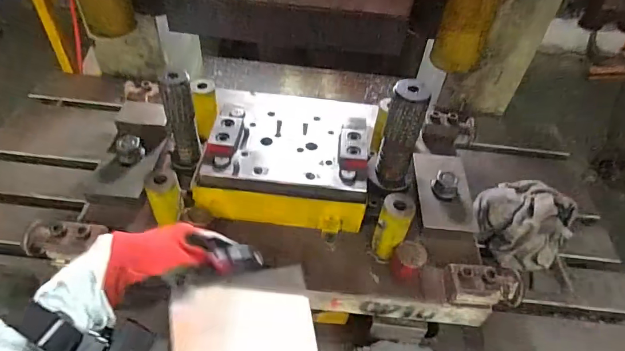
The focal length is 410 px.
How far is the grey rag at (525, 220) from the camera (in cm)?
75.4
